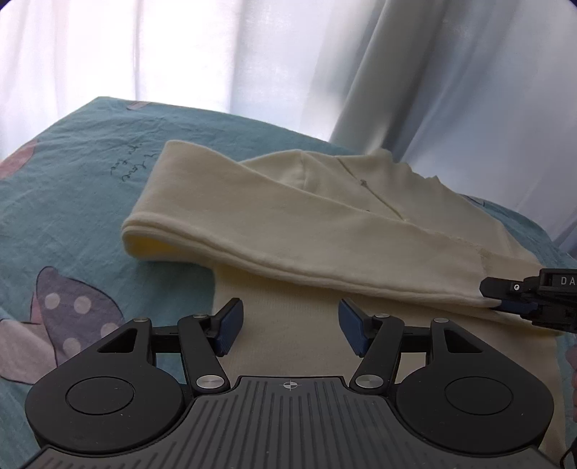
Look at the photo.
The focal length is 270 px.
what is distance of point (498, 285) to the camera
Around 18.4 centimetres.
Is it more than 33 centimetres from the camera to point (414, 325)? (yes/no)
No.
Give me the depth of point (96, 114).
Around 34.5 centimetres.
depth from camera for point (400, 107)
Around 37.8 centimetres.
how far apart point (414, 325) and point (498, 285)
Around 9.1 centimetres.
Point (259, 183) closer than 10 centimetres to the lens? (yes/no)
No.
